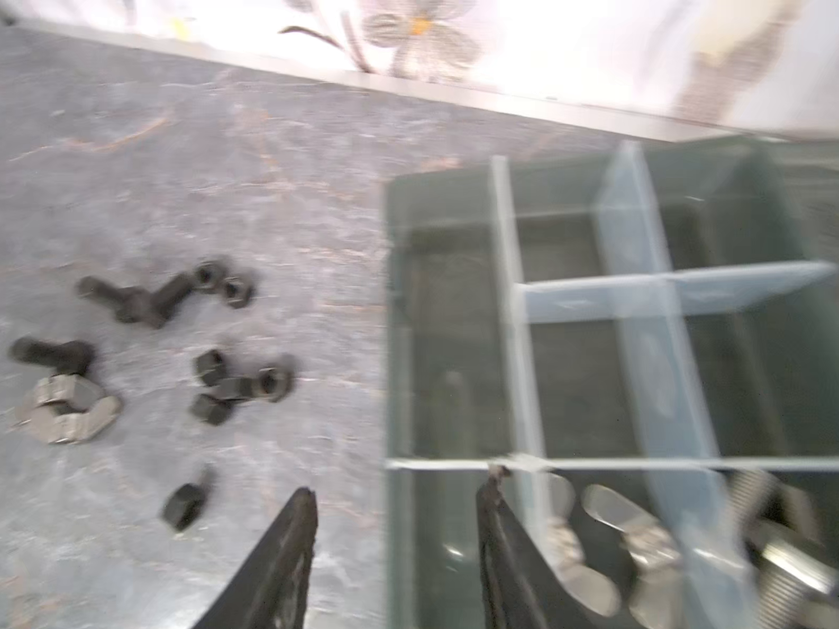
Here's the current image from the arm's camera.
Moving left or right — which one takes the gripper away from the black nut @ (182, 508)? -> Right
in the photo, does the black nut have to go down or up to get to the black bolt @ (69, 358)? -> Up
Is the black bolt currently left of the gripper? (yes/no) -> Yes
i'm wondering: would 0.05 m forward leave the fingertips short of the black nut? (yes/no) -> Yes
